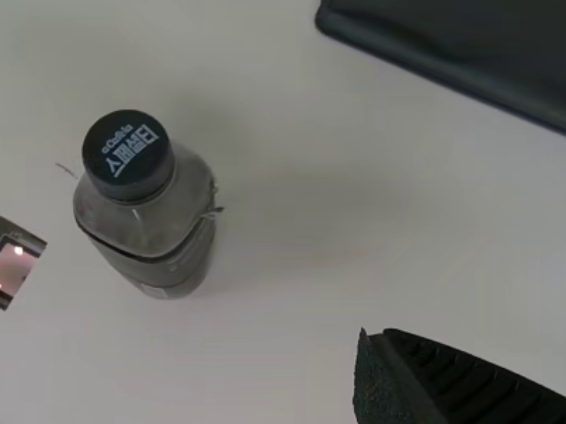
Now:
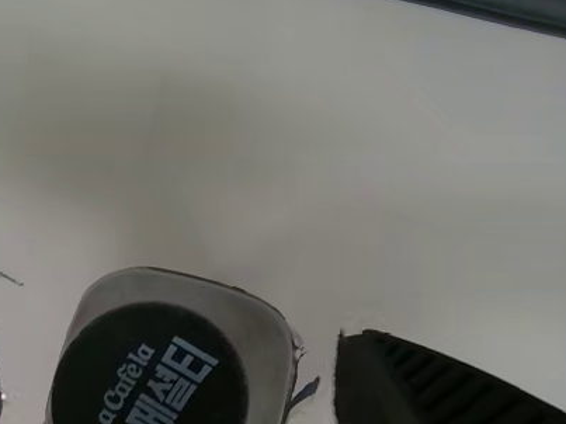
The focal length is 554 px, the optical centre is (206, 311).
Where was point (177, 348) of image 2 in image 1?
[142, 129]
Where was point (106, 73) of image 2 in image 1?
[164, 61]
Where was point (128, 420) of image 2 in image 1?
[115, 153]
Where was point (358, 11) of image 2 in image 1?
[338, 55]
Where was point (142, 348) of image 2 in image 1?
[127, 126]
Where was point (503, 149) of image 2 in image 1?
[414, 159]
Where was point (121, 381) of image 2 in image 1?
[115, 137]
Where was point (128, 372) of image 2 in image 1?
[119, 134]
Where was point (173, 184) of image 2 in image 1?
[189, 137]
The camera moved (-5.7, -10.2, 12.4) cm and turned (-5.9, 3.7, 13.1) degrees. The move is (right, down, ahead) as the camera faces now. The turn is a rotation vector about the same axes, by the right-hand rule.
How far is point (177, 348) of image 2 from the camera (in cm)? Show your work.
Same point in image 1: (142, 129)
Lens distortion: small
With the camera's turn undone = (142, 129) rotated by (5.9, -3.7, -13.1) degrees = (54, 86)
Shift in y = 86 - 348 = -262 px
Pixels from centre = 86 - 311 = -225 px
Depth = (focal length · move down - pixels from centre · move ahead) / shift = (554 · (-10.2) - (-225) · 12.4) / (-262) = (-5650.8 - (-2790)) / (-262) = -2860.8 / (-262) = 10.9 cm
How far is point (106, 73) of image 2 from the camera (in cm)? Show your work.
Same point in image 1: (164, 61)
Lens distortion: small
With the camera's turn undone = (164, 61) rotated by (5.9, -3.7, -13.1) degrees = (59, 8)
Shift in y = 8 - 73 = -65 px
Pixels from centre = 8 - 311 = -303 px
Depth = (focal length · move down - pixels from centre · move ahead) / shift = (554 · (-10.2) - (-303) · 12.4) / (-65) = (-5650.8 - (-3757.2)) / (-65) = -1893.6 / (-65) = 29.1 cm
